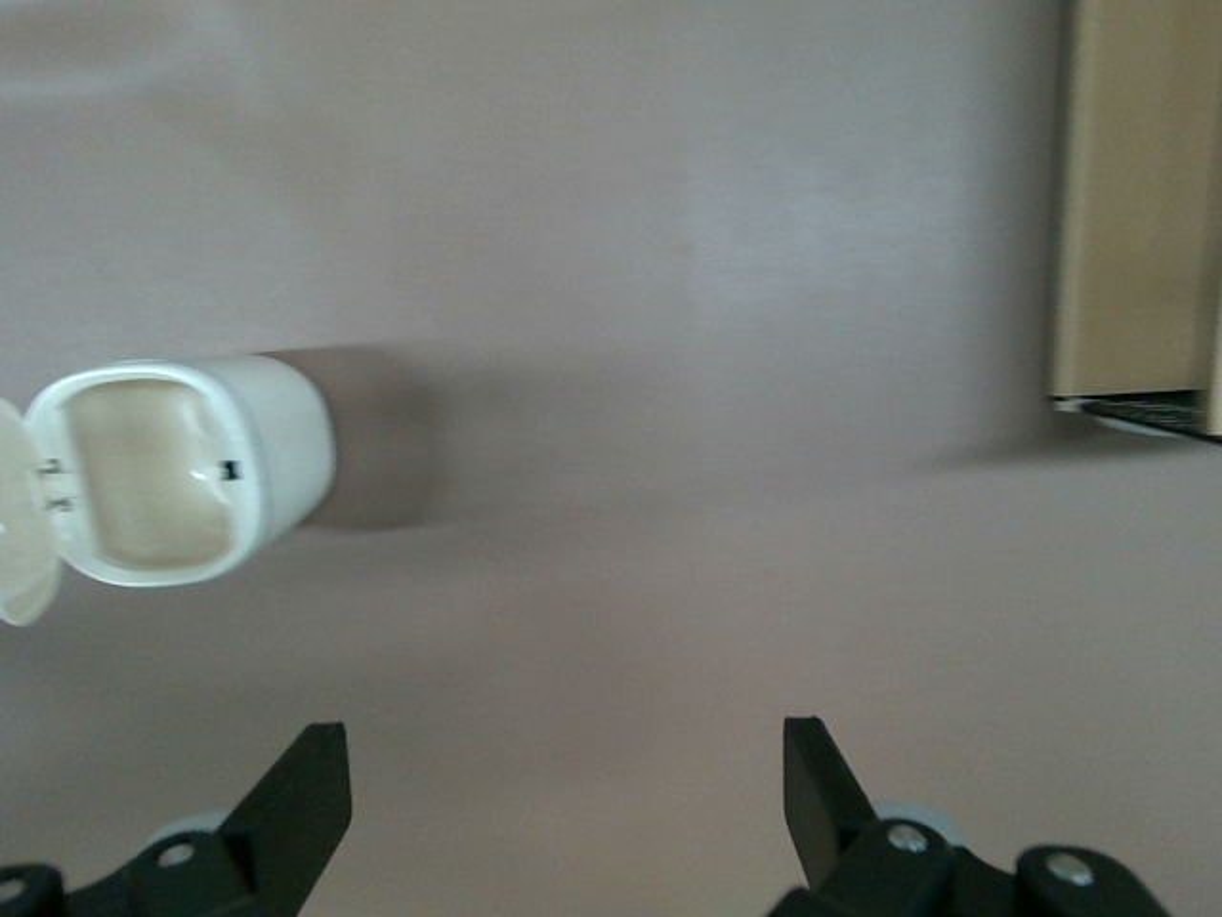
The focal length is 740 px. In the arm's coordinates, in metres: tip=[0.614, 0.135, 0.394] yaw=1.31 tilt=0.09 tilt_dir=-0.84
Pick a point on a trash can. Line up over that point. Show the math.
Trash can: pixel (149, 472)
Going straight down, the gripper lands at: (634, 425)
Error right in the picture ≈ -0.280 m
Error up in the picture ≈ -0.005 m
Picture right, in the arm's axes = (cos(yaw), sin(yaw)) = (cos(1.31), sin(1.31)) = (0.258, 0.966)
Picture up, in the arm's axes = (-sin(yaw), cos(yaw)) = (-0.966, 0.258)
Move = error right × picture right + error up × picture up = -0.280 × (0.258, 0.966) + (-0.005) × (-0.966, 0.258) = (-0.067, -0.272) m
Goal = tip + move = (0.614, 0.135) + (-0.067, -0.272) = (0.547, -0.137) m
Distance to move = √((-0.067)² + (-0.272)²) = 0.280 m
Lined up already (within 0.02 m)? 0.280 ≥ 0.02, so no
